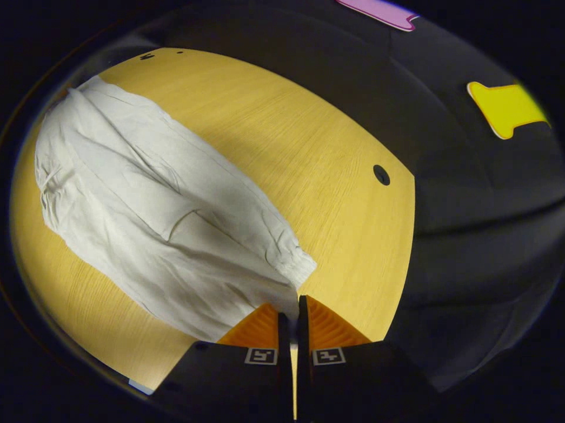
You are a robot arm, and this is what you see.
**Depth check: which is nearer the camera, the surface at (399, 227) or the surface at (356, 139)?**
The surface at (399, 227)

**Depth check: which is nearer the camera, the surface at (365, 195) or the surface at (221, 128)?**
The surface at (221, 128)

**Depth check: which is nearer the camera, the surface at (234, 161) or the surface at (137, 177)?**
The surface at (137, 177)

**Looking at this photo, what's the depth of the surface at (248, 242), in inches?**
7.4 in

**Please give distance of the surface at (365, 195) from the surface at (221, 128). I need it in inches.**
11.0 in

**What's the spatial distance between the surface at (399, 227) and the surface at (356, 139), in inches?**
9.6 in

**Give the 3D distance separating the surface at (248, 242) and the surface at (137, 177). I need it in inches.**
5.8 in

